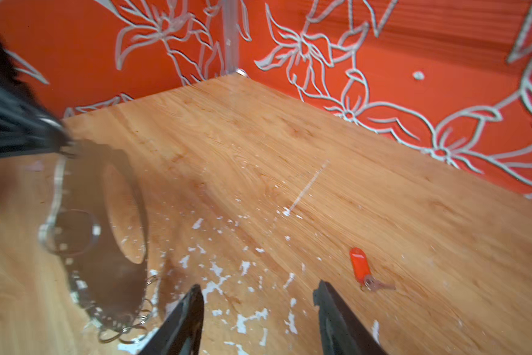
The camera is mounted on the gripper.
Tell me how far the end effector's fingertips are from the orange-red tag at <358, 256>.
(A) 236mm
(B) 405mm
A

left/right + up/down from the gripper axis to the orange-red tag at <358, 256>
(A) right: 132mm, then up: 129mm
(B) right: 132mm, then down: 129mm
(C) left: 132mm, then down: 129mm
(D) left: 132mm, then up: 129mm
B

